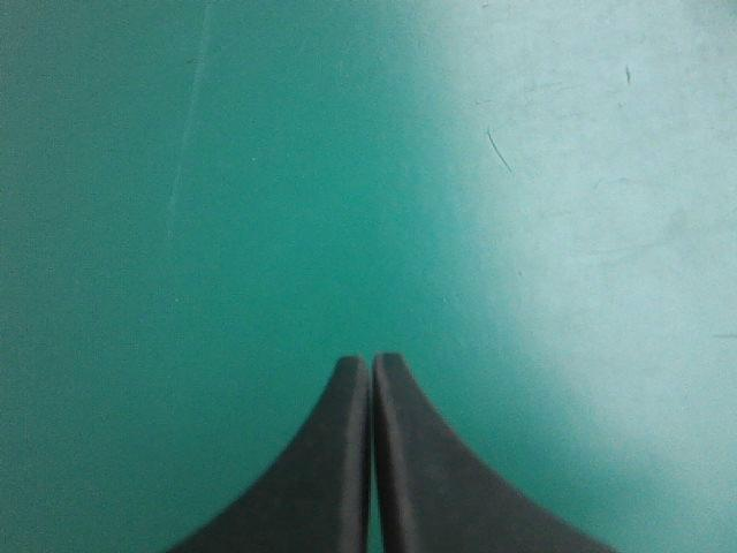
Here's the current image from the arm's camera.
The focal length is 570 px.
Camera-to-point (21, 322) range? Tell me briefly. I'd say 25.8 cm.
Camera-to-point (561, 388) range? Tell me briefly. I'd say 19.1 cm.
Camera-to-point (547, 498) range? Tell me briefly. I'd say 18.5 cm.
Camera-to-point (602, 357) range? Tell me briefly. I'd say 19.0 cm.
